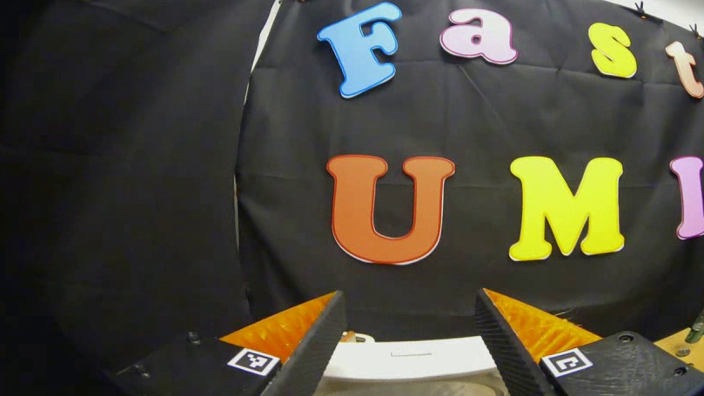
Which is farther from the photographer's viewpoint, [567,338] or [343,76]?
[343,76]

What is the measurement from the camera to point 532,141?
20.55 inches

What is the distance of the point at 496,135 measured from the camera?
551mm

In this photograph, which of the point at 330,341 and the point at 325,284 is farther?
the point at 325,284

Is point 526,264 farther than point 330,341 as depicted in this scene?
Yes

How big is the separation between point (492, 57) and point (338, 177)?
1.705 feet

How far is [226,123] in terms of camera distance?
2.143 feet

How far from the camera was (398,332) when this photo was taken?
0.59 m

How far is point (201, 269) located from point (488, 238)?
2.238 feet

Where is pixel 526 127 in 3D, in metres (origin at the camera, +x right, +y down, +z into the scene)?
(0.395, -0.183, 0.527)

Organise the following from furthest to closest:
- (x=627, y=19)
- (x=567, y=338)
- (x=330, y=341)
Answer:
(x=627, y=19)
(x=330, y=341)
(x=567, y=338)

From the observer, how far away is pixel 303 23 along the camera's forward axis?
71.8cm

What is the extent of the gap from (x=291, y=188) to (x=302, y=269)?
227mm

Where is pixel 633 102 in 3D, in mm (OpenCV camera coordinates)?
(721, -275, 395)

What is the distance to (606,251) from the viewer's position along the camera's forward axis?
1.451 feet

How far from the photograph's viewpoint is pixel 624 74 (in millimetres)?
397

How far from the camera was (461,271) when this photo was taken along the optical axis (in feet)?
1.84

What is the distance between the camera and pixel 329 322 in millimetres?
126

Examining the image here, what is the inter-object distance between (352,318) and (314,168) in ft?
1.40

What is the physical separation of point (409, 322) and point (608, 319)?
0.53 metres

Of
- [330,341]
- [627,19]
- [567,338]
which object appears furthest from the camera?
[627,19]

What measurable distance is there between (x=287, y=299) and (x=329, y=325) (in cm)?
65.0

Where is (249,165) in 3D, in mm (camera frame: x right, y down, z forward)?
(-279, -89, 704)
